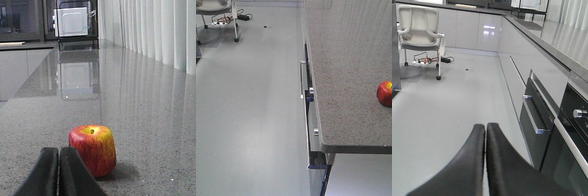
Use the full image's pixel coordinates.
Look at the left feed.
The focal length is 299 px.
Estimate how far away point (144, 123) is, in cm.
64.3
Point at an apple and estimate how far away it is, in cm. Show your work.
Location: (93, 149)
Opposite edges: (88, 124), (97, 177)
Apparent span = sqrt((97 - 88)**2 + (177 - 124)**2) = 54 px
True span ~ 7.8 cm
Distance = focal length * true span / apparent span = 299 * 7.8 / 54 = 43.2 cm
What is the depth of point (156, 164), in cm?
45.3
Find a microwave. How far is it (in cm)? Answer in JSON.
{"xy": [75, 22], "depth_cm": 272.6}
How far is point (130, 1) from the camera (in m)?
2.202
